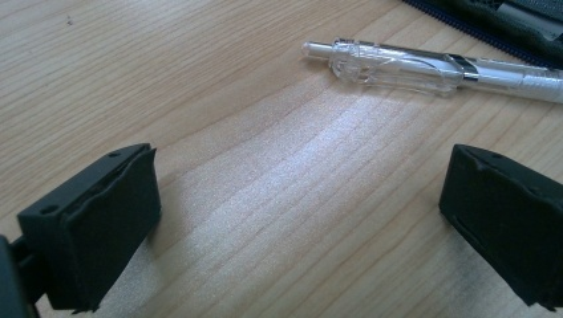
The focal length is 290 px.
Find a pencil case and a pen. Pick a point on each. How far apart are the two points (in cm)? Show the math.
Pencil case: at (518, 24), depth ≈ 12.0 cm
Pen: at (368, 62), depth ≈ 11.2 cm
Difference across the image ≈ 6.9 cm
Depth difference = 12.0 − 11.2 = 0.8 cm
Total distance = √(difference across the image² + depth difference²) = √(6.9² + 0.8²) = 6.9 cm
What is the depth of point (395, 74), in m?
0.113
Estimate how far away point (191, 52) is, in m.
0.122
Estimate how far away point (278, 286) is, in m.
0.088
